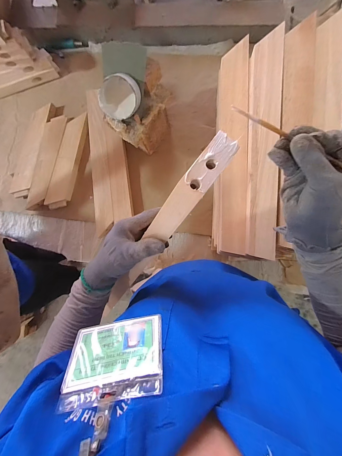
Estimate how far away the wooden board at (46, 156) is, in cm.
68.8
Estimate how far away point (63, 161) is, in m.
0.671
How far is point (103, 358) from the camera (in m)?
0.232
